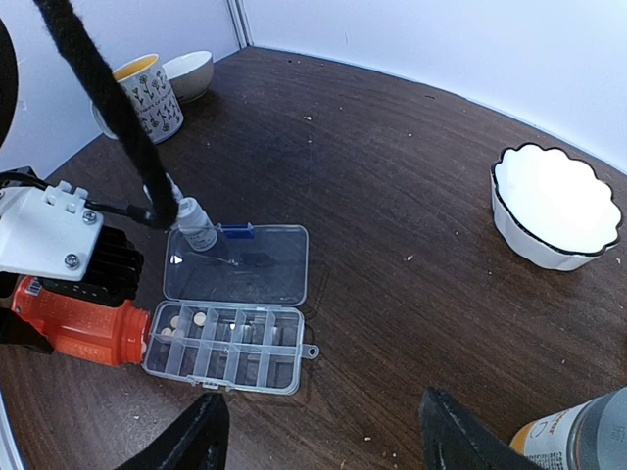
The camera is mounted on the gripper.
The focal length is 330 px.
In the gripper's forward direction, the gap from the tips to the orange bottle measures 75 millimeters.
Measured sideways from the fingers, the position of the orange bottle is 161 millimeters to the left.
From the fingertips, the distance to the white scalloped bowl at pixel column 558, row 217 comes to 308 millimeters.
